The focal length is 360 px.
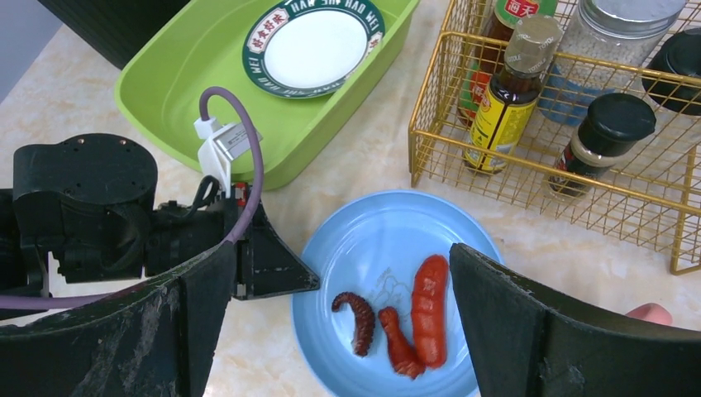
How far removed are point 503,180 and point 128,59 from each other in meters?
0.551

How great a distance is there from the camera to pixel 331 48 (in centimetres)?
49.5

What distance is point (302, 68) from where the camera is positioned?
48.9cm

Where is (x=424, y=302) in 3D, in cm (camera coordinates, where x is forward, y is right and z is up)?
(31.4, 6.5, -8.9)

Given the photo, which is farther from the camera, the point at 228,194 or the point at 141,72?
the point at 141,72

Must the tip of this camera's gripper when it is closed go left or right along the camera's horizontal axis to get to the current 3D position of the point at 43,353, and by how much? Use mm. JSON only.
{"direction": "left", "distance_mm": 44}

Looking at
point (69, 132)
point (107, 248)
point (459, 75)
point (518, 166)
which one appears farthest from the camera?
point (69, 132)

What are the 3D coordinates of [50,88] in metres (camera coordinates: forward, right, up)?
(0.580, -0.493, 0.185)

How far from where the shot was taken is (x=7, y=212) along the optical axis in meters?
0.219

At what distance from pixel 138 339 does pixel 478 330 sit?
0.318ft

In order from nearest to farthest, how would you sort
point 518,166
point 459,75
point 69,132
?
point 518,166, point 459,75, point 69,132

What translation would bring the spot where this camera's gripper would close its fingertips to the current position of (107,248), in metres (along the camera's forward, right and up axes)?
(0.086, -0.158, -0.011)

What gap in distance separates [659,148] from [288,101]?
1.298 feet

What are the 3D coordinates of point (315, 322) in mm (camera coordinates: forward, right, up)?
(346, -34, -117)

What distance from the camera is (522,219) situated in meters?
0.367

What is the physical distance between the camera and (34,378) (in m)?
0.054

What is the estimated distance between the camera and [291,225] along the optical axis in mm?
407

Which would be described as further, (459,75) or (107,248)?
(459,75)

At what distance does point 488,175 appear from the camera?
353 millimetres

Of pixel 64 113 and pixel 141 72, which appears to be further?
pixel 64 113

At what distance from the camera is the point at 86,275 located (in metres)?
0.248

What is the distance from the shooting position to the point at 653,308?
9.67 inches

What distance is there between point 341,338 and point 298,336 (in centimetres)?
4.4

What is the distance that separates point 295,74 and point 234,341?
1.126 feet

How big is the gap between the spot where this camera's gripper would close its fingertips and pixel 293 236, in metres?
0.260

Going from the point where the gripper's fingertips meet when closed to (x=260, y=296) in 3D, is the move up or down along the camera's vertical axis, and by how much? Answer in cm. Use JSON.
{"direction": "down", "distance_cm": 6.4}

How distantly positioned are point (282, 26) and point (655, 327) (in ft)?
1.843
